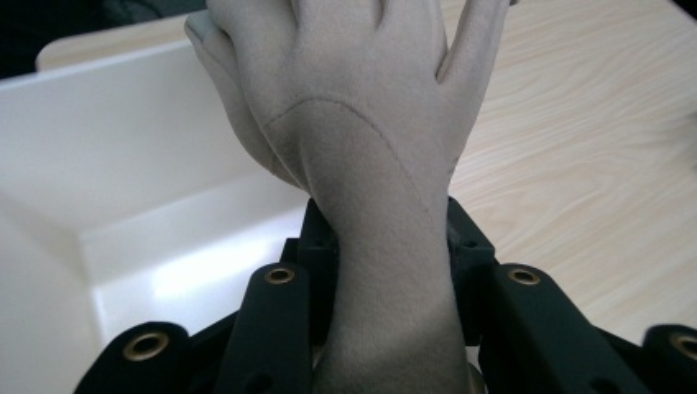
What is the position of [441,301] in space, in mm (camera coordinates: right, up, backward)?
(19, -21, -74)

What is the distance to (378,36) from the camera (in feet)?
0.315

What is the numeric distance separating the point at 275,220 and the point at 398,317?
9.62 inches

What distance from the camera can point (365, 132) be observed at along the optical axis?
0.086 m

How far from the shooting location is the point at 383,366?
2.70 inches

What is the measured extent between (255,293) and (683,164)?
0.499 m

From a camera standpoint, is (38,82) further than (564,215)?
No

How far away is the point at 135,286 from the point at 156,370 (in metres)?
0.260

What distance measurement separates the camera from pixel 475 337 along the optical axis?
3.21 inches

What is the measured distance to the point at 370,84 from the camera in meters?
0.090

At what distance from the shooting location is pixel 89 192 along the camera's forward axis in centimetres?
25.7

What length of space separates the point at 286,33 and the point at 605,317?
34.5cm

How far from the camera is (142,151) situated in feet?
0.816

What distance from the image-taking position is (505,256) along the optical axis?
0.315 metres

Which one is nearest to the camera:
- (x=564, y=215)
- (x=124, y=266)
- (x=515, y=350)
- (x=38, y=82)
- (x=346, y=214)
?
(x=515, y=350)

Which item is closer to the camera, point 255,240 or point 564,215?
point 255,240

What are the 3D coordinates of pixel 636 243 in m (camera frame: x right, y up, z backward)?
(0.273, -0.044, -0.335)

